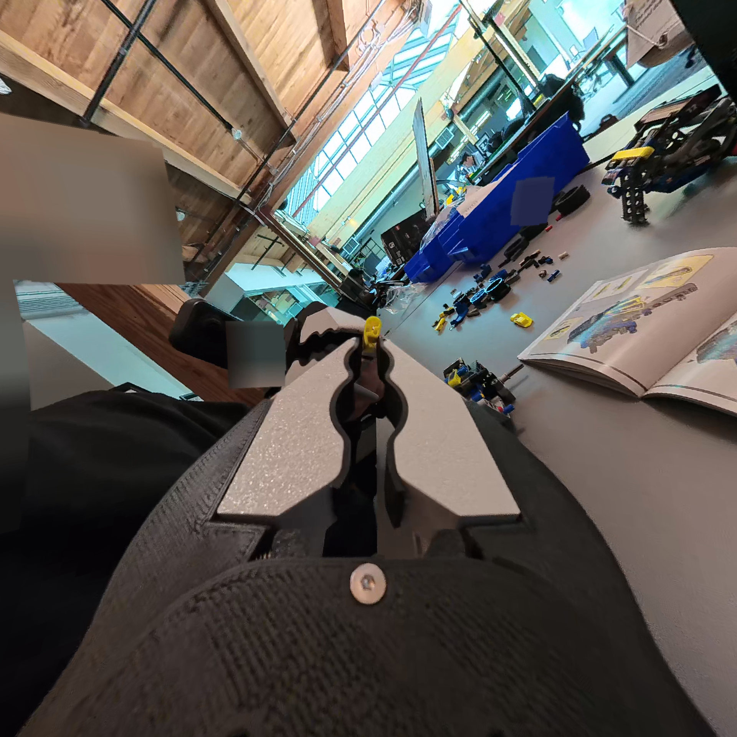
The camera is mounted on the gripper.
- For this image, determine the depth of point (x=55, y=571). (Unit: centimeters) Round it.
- Approximately 21 centimeters.
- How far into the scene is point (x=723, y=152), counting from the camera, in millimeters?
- 272 millimeters.
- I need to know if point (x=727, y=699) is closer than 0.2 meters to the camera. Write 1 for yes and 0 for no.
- 1
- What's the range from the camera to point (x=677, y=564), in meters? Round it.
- 0.12 meters.
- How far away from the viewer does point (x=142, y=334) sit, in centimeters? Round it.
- Looks like 93 centimeters.
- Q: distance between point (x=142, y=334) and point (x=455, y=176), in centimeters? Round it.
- Best guess: 517 centimeters.
